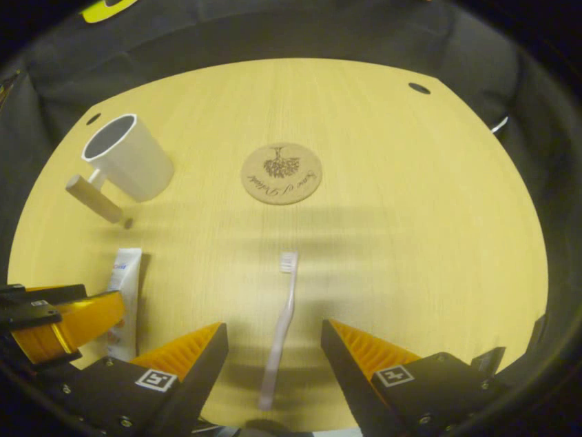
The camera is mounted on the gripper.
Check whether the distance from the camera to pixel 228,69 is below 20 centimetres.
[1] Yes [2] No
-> 2
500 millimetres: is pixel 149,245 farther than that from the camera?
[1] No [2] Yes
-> 1
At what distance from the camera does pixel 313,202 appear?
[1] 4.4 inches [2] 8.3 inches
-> 2
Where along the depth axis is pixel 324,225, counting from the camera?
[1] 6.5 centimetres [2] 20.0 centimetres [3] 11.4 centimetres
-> 2
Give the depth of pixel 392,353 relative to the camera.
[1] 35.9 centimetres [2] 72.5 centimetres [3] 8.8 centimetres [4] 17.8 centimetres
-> 3
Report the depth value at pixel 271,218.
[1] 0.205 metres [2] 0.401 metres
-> 1
